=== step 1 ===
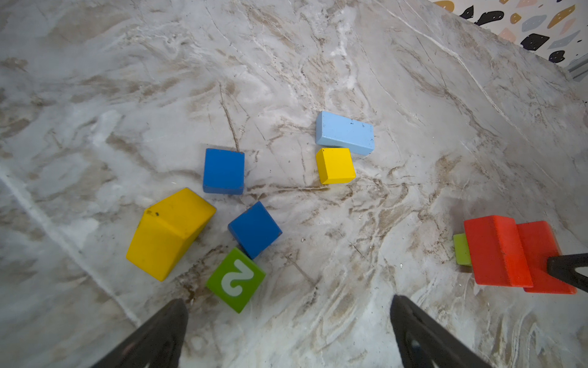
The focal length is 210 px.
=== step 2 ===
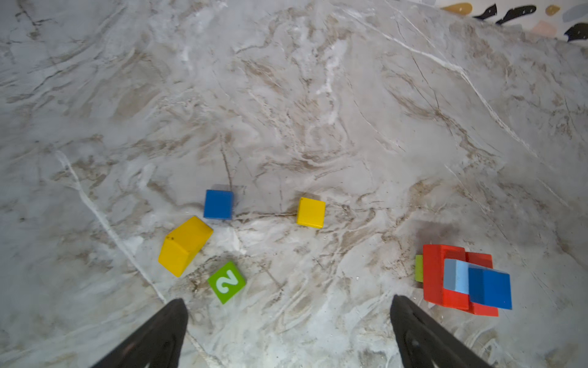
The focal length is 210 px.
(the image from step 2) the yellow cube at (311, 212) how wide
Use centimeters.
3.3 cm
